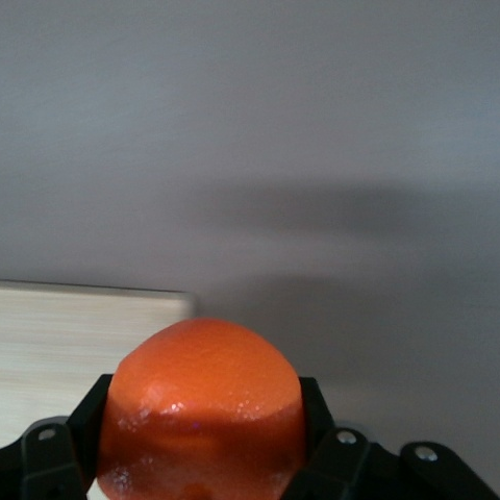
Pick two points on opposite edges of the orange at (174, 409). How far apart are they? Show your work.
Physical size: about 6.4 cm
Endpoints: (105, 409), (302, 409)
Apparent size = 302 - 105 = 197 px
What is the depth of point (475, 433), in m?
0.289
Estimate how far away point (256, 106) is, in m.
0.238
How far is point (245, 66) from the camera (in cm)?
23.3
